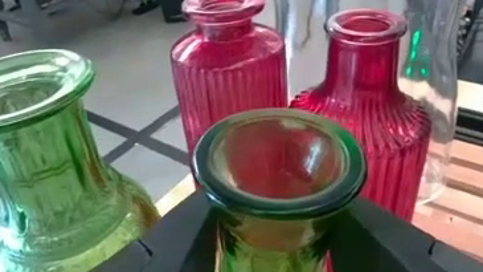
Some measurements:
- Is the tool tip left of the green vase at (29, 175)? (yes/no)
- No
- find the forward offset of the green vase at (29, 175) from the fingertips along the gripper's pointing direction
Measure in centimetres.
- 1.9 cm
